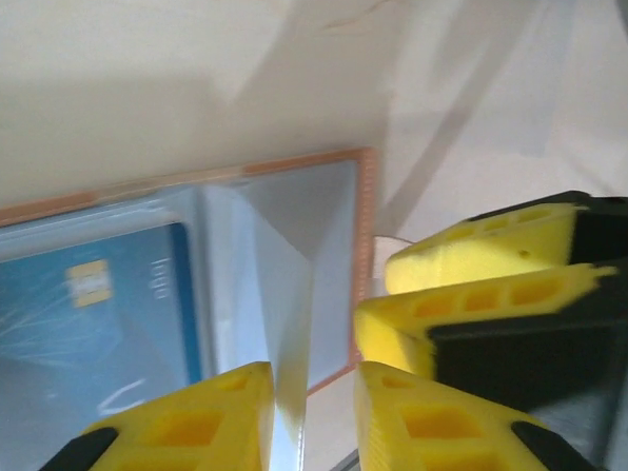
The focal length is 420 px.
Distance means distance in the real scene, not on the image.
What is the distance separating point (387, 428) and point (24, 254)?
0.08m

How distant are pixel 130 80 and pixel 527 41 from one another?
0.22m

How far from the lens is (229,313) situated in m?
0.13

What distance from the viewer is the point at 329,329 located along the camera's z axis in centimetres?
18.4

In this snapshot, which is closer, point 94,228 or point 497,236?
point 94,228

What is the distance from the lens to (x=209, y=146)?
121 millimetres

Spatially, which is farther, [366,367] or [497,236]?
[497,236]

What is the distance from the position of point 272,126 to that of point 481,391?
9.5 cm

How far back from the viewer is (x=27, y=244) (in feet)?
0.29

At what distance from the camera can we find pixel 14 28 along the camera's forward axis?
0.08m

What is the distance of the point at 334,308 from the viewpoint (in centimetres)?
17.8

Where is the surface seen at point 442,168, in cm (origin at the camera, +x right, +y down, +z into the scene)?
(6.4, -3.4, 20.9)

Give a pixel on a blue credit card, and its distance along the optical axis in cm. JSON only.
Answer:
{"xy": [86, 313], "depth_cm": 10.1}

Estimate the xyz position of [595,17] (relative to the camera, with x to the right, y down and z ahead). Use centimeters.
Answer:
(19.3, -15.0, 28.2)

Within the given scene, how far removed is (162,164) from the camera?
11.3 centimetres

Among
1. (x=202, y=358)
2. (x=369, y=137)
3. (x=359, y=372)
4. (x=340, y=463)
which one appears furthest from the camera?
(x=340, y=463)

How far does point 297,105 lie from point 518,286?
0.09 m

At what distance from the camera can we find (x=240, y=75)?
12.1 cm
